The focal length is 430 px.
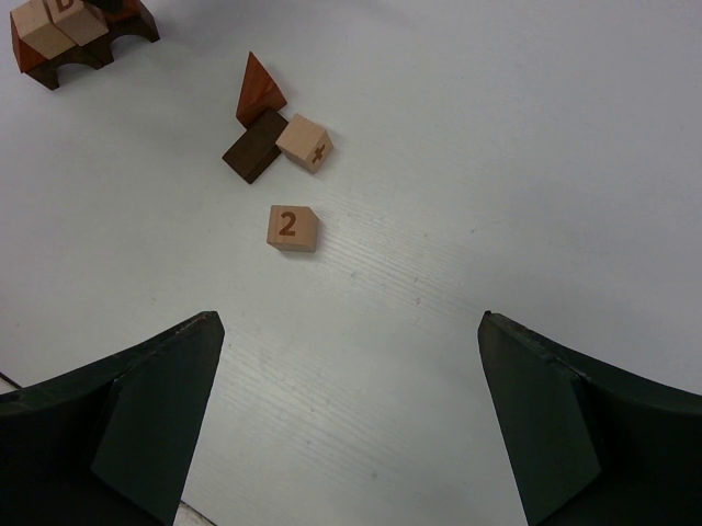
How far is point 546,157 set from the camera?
0.33 metres

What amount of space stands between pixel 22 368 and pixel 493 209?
41.6 cm

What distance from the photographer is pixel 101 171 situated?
389 mm

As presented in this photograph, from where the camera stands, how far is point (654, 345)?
29.7cm

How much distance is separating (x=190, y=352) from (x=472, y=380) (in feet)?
0.79

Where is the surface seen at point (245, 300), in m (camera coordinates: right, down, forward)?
(-0.082, 0.032, 0.348)

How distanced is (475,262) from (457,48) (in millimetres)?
179

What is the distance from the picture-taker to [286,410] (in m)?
0.33

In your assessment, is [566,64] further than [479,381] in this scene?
Yes

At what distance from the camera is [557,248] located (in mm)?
318

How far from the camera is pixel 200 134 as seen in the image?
379mm

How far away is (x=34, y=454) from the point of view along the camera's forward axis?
64 millimetres

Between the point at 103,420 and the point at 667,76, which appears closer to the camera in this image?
the point at 103,420

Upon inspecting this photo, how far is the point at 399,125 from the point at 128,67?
0.26 m

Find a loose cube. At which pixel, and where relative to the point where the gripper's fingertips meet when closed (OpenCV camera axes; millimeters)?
[291, 226], offset (-42, -47, 172)

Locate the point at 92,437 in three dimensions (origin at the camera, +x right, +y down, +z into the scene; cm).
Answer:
(-4.6, 3.2, 7.8)

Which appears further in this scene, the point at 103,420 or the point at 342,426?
the point at 342,426

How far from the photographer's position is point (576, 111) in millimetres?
332
